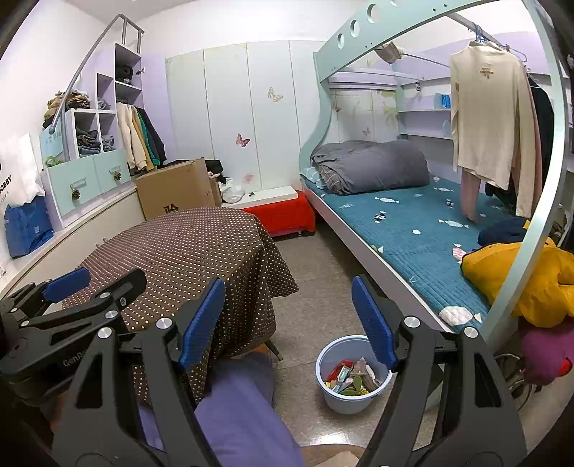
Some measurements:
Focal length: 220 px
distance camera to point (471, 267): 0.490 m
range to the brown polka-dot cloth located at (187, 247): 0.449 m
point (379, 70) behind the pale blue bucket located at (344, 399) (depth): 0.977 m
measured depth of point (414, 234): 0.876 m
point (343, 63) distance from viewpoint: 1.187 m
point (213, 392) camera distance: 0.312 m
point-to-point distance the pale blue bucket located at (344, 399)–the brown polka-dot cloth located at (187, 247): 0.570 m
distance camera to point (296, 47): 1.593 m
